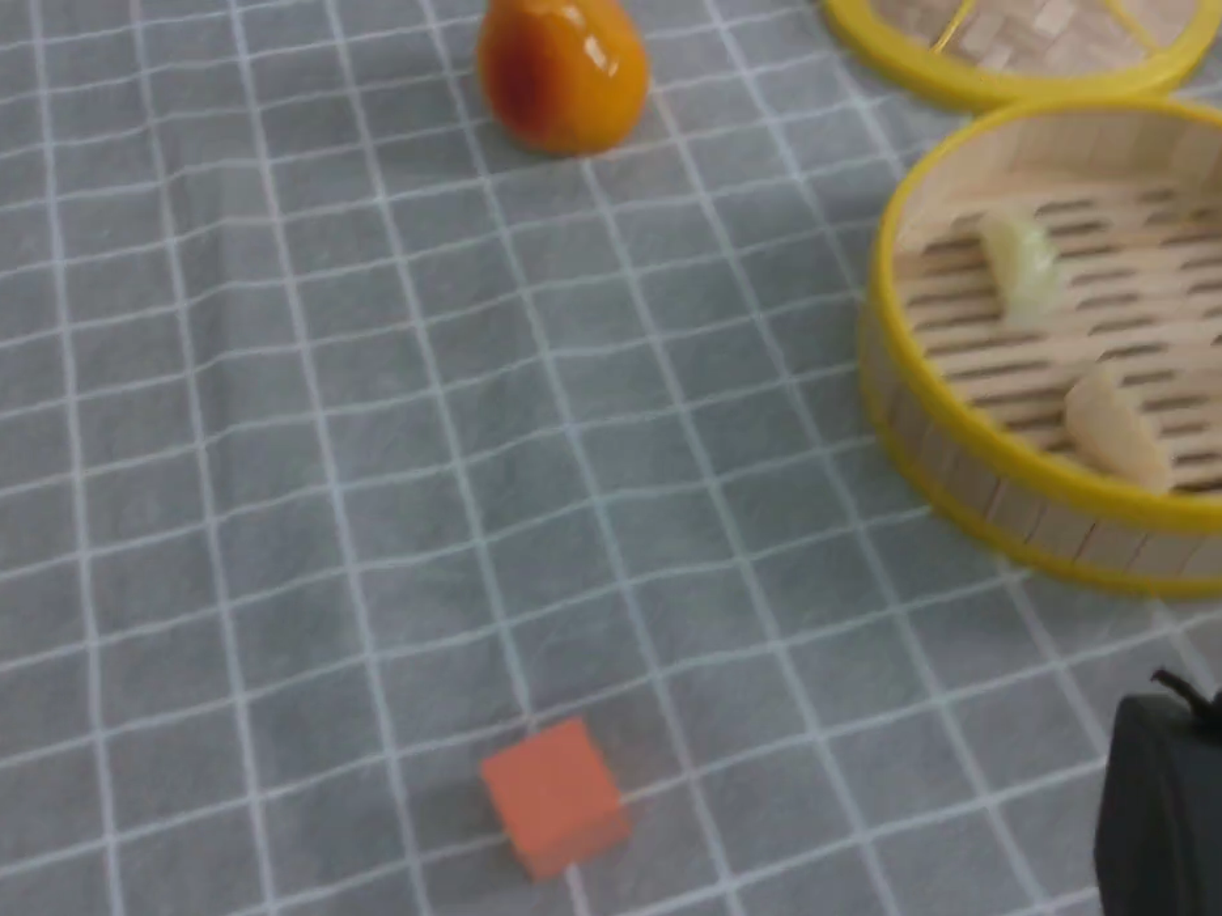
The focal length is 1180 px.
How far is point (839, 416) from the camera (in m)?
0.499
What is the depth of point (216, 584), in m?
0.449
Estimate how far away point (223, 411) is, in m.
0.490
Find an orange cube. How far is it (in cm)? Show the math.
Position in the image: (551, 787)
Endpoints: (526, 739), (585, 857)
Apparent span = sqrt((585 - 526)^2 + (857 - 739)^2) = 132 px
True span ≈ 4.3 cm
Distance from the camera = focal length * true span / apparent span = 1180 * 4.3 / 132 = 38.4 cm
